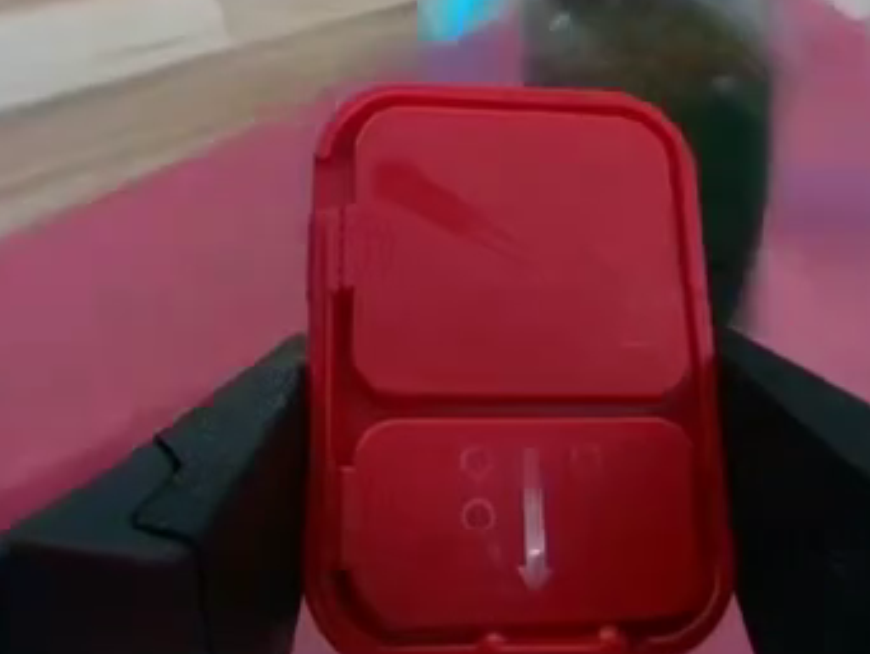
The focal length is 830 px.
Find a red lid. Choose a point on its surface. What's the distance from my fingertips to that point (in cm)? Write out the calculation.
Where the fingertips would meet: at (500, 365), depth ≈ 11.0 cm
Red lid: at (515, 545), depth ≈ 8.4 cm
Ahead = object depth − fingertip depth = 8.4 − 11.0 = -2.6 cm
Right of the fingertips ≈ -0.1 cm
Down from the fingertips ≈ 1.4 cm
Straight-line distance = √(ahead² + right² + down²) = √((-2.6)² + (-0.1)² + 1.4²) = 3.0 cm
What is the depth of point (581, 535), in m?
0.08
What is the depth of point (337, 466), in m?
0.09
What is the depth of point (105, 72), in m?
0.21
